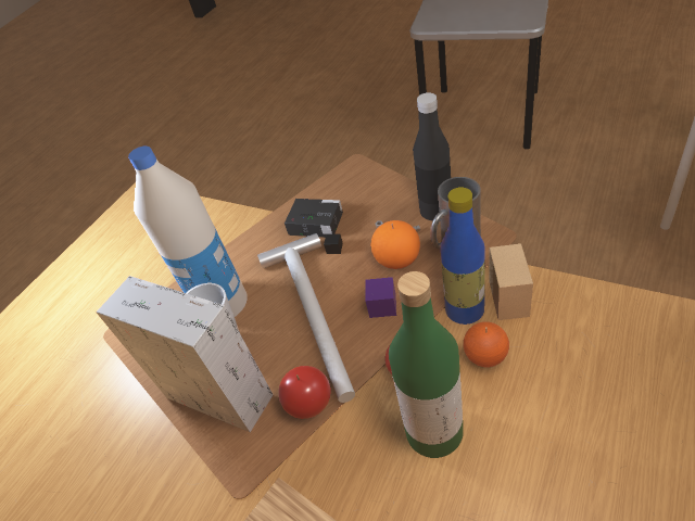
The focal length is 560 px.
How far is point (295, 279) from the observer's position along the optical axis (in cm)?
93.3

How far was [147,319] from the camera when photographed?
0.671 meters

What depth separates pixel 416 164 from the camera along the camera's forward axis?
93.0cm

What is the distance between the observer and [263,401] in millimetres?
794

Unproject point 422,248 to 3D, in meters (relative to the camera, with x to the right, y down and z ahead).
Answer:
(0.130, -0.022, 0.961)

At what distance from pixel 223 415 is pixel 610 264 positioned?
1.304m

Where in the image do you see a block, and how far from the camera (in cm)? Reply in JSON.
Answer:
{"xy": [333, 243], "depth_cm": 97.0}

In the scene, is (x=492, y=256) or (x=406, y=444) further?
(x=492, y=256)

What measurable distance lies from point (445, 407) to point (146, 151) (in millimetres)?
492

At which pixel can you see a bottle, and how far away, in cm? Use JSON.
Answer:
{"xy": [430, 156], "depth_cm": 90.0}

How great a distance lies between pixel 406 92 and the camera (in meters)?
2.480

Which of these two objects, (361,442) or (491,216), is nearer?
(361,442)

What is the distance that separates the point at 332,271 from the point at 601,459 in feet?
1.625

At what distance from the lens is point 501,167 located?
2.026 m

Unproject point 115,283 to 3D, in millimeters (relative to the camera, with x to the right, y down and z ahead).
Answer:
(-421, 42, 1039)

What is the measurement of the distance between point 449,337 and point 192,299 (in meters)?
0.309

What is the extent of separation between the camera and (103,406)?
0.860m

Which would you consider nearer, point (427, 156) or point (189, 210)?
point (189, 210)

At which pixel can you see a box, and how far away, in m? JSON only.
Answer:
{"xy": [510, 281], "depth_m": 0.781}

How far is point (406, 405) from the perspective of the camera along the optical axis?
0.632 meters
